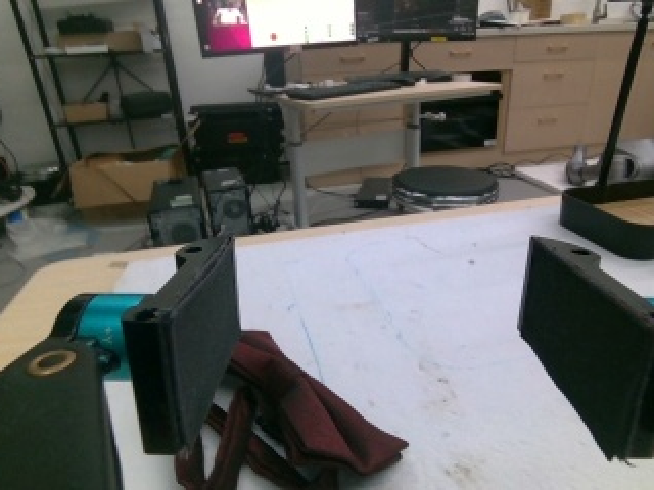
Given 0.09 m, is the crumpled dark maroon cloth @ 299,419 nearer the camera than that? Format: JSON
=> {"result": false}
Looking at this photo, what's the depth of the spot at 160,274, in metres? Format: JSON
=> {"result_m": 0.36}
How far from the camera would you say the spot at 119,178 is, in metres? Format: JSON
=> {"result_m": 2.34}
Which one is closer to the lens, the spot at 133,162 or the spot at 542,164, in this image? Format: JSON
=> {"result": "spot at 133,162"}
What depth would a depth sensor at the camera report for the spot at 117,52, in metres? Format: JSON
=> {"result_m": 2.59}
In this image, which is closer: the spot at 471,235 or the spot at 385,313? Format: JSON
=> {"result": "spot at 385,313"}
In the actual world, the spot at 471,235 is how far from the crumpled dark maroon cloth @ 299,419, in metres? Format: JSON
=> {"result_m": 0.27}
